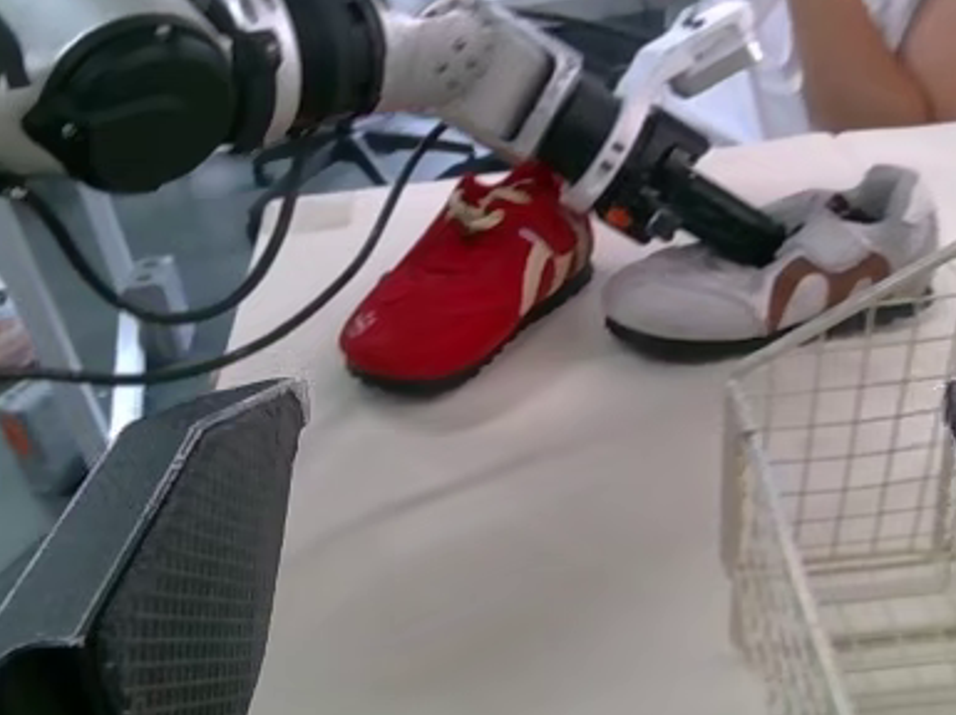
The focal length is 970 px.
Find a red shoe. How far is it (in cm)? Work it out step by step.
Position in the image: (500, 254)
Edge pixels: (374, 383), (560, 197)
Apparent span = sqrt((560 - 374)^2 + (383 - 197)^2) = 263 px
True span ≈ 13.0 cm
Depth = focal length * true span / apparent span = 970 * 13.0 / 263 = 47.9 cm
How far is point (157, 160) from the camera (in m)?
0.32
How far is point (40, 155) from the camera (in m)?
0.31
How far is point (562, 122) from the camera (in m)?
0.44
